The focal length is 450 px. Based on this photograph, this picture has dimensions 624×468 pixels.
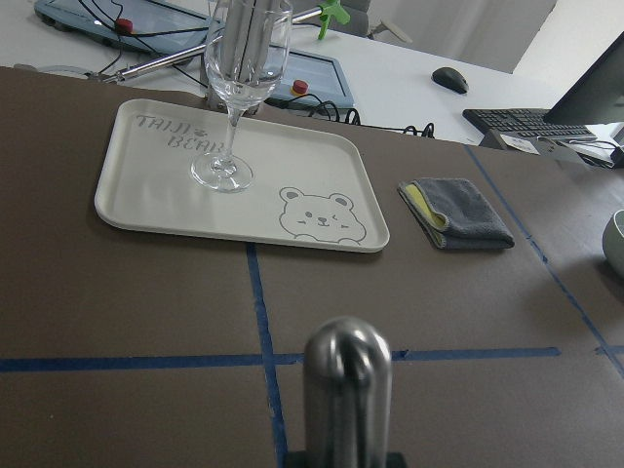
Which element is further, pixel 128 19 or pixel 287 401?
pixel 128 19

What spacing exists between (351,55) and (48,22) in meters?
0.71

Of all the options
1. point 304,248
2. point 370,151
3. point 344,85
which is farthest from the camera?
point 344,85

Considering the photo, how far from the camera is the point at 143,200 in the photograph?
0.45 meters

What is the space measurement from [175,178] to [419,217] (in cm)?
29.7

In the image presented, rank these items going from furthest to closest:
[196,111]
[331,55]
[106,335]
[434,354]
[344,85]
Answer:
[331,55], [344,85], [196,111], [434,354], [106,335]

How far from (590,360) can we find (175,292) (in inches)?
17.20

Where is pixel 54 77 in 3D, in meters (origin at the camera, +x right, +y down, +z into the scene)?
(-0.316, -0.195, 0.553)

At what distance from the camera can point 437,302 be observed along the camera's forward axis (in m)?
0.48

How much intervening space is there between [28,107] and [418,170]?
499 millimetres

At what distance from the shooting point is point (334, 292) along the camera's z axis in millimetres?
444

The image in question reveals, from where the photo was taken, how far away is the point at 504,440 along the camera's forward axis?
1.258 feet

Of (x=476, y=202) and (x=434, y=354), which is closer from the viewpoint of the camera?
(x=434, y=354)

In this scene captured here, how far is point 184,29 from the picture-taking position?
959 millimetres

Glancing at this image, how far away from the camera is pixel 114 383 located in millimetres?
319

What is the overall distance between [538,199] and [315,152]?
14.59 inches

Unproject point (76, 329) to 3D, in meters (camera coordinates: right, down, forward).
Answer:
(-0.177, 0.069, 0.339)

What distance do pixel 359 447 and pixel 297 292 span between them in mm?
311

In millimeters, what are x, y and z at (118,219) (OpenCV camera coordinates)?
(-180, -16, 421)

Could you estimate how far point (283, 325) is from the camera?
0.40 m

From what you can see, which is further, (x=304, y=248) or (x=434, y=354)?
(x=304, y=248)

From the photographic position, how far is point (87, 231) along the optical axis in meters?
0.41

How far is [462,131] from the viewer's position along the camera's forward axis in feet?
3.58
